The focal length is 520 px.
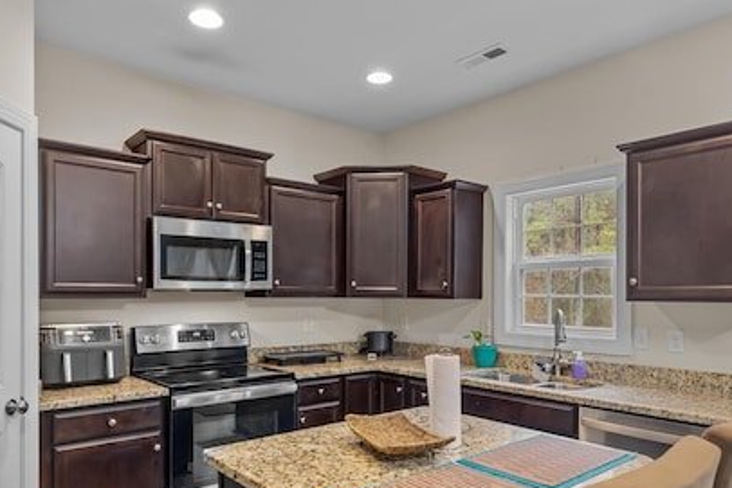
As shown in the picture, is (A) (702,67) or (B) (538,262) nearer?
(A) (702,67)

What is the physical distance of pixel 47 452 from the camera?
7.50 feet

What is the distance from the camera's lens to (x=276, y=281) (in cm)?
372

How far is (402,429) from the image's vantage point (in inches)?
69.3

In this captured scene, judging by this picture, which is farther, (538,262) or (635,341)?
(538,262)

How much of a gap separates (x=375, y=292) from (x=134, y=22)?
7.75 feet

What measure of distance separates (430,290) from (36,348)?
2.62 meters

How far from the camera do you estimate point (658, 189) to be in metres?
2.77

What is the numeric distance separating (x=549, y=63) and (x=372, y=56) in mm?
1125

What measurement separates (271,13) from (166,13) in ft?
1.81

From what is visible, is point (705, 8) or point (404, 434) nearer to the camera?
point (404, 434)

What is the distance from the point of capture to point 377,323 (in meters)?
4.73

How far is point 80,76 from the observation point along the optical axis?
126 inches

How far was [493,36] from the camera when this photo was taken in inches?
124

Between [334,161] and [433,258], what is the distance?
51.7 inches

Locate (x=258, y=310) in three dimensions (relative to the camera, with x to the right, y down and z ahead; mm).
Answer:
(-832, 524, 3939)

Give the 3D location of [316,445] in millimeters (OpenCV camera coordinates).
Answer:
(-169, 683, 1692)

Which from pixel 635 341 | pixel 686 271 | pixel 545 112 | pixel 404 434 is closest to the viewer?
pixel 404 434

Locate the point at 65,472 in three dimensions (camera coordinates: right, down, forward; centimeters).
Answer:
(-144, 110, 233)

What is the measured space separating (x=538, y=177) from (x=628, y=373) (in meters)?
1.41

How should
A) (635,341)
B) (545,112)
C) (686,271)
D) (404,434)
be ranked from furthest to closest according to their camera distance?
1. (545,112)
2. (635,341)
3. (686,271)
4. (404,434)

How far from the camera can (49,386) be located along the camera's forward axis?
2.52 metres

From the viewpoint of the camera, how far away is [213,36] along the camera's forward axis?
3070mm
